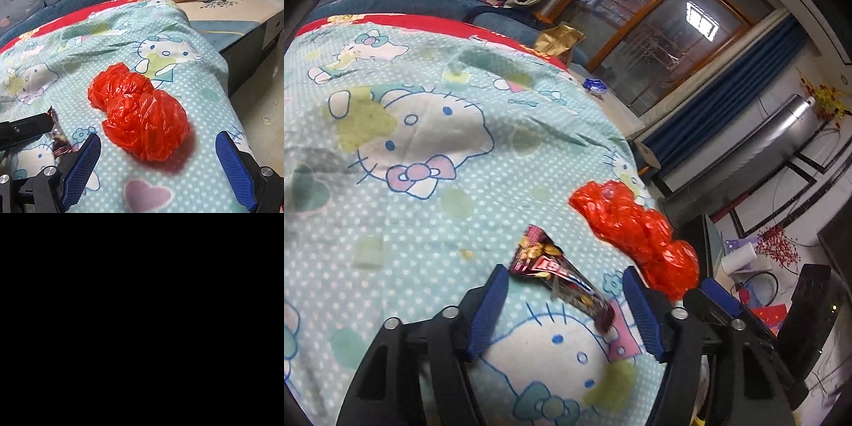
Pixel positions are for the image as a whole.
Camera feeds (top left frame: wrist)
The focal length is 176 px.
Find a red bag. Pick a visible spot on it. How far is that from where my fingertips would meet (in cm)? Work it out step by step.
Where the fingertips would meet: at (156, 140), depth ≈ 12.9 cm
Red bag: at (140, 114), depth ≈ 12.8 cm
Forward = object depth − fingertip depth = 12.8 − 12.9 = -0.1 cm
Right of the fingertips ≈ -1.2 cm
Down from the fingertips ≈ -2.0 cm
Total distance = √(forward² + right² + down²) = √((-0.1)² + (-1.2)² + (-2.0)²) = 2.3 cm
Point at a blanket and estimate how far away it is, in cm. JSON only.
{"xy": [184, 210], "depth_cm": 10.9}
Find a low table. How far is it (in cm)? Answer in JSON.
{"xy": [255, 4], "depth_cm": 78.5}
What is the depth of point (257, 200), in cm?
5.6
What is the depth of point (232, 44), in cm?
53.3
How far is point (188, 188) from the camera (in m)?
0.12
